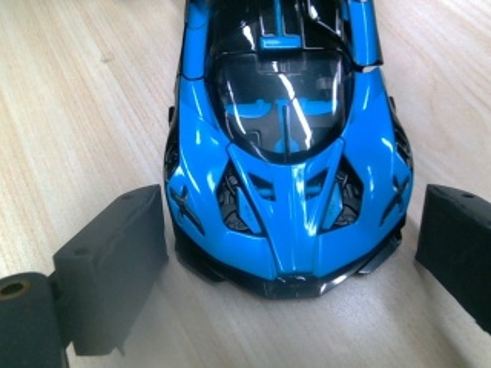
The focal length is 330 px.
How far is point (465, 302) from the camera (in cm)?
7.2
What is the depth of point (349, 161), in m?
0.079
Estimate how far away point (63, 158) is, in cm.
11.8
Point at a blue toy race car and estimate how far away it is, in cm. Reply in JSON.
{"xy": [290, 170], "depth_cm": 7.8}
